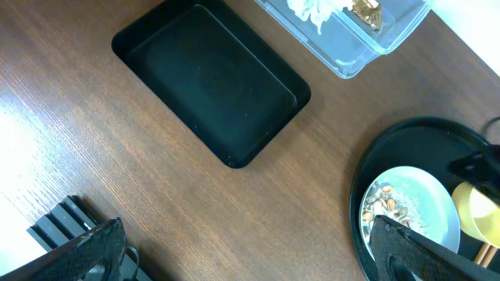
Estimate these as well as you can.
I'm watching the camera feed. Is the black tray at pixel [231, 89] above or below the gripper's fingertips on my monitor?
Above.
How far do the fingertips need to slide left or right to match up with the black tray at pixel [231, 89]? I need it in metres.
Left by 0.032 metres.
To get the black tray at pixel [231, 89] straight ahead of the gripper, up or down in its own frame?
Down.
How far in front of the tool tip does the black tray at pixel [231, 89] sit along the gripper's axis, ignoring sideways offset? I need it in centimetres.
Around 34.5 centimetres.
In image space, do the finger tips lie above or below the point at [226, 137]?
Below.
